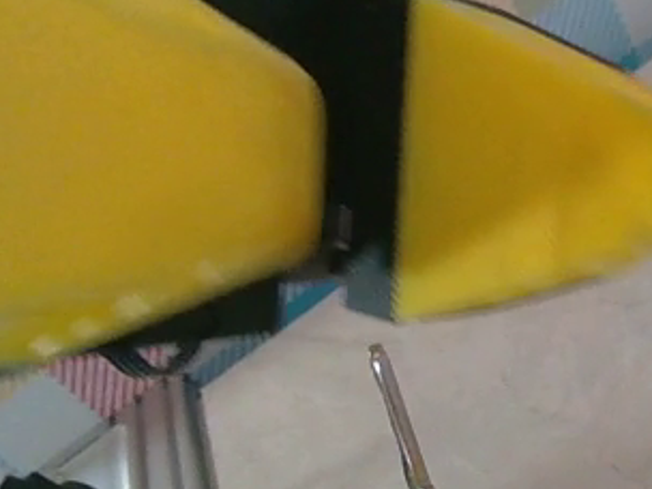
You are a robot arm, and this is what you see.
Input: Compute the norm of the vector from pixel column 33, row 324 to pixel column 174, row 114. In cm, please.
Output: 2.1 centimetres.
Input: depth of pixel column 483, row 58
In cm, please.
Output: 12.5 centimetres.
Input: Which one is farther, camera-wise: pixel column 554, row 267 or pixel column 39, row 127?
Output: Pixel column 554, row 267.
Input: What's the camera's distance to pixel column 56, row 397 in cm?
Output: 78.0 centimetres.
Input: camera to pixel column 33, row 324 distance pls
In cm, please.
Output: 7.2 centimetres.
